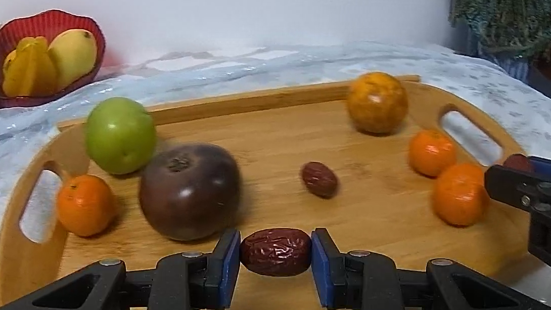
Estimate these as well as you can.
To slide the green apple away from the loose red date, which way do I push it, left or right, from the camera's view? left
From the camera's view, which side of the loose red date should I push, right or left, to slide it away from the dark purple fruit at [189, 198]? left
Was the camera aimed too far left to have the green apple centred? no
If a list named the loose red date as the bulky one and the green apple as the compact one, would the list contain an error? yes
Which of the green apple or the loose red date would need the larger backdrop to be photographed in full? the green apple
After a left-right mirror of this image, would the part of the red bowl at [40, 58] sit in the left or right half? right
